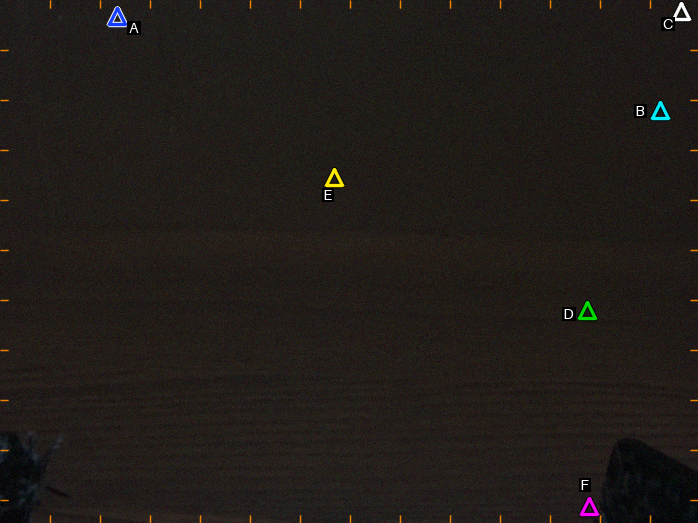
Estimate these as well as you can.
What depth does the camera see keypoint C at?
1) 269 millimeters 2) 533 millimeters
2)
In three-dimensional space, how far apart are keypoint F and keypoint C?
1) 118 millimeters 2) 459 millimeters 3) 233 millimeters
2)
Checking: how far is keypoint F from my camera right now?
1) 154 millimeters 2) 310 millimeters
2)
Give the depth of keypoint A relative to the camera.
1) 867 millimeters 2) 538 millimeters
2)
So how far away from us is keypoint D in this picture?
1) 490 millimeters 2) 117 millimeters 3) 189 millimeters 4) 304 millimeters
1)
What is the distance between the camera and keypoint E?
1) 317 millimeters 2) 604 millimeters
2)
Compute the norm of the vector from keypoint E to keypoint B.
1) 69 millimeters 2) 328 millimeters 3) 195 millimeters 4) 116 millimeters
2)
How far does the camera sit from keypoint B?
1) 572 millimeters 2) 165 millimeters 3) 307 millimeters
1)
